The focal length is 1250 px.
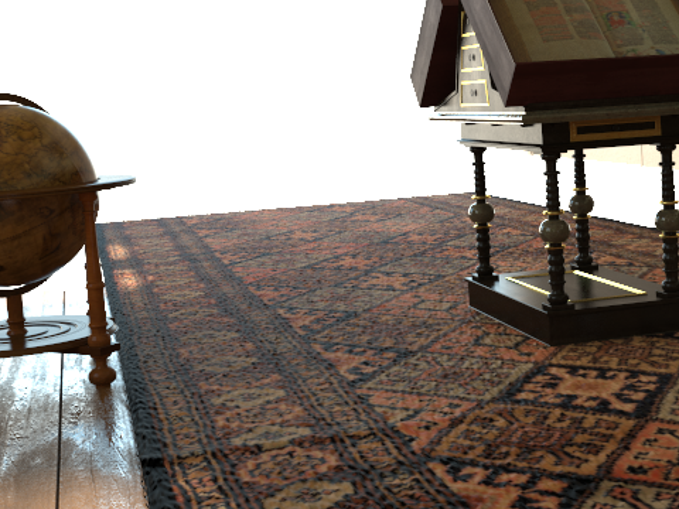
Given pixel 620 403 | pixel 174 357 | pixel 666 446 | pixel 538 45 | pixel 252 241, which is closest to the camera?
pixel 666 446

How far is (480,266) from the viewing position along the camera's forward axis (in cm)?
736

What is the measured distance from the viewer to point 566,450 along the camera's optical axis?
447cm

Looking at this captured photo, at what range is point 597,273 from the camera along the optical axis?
7.26 metres

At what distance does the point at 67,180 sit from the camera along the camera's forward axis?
20.0ft

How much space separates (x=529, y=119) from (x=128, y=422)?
2279 millimetres

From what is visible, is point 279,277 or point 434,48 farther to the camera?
point 279,277

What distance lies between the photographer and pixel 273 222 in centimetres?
1336

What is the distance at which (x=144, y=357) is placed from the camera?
264 inches

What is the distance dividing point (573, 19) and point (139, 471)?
2.97 m

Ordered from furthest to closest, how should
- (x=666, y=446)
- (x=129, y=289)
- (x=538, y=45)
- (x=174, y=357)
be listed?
(x=129, y=289), (x=174, y=357), (x=538, y=45), (x=666, y=446)

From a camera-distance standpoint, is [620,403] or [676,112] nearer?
[620,403]

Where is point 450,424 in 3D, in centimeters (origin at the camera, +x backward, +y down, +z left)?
(-490, 66, -43)

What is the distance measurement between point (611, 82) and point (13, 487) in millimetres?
3224

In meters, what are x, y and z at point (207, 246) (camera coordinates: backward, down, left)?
(-11.56, -0.08, 1.20)

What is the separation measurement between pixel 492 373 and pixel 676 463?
61.7 inches

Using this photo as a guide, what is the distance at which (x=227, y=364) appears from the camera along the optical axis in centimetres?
636

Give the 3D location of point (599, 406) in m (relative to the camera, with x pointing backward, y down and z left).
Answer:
(-4.99, 0.61, -1.04)

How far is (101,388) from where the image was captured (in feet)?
20.2

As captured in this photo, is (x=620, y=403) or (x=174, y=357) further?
(x=174, y=357)

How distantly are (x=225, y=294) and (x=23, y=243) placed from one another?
8.89 feet

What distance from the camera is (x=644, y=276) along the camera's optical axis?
812cm

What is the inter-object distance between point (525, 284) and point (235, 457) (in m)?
2.76
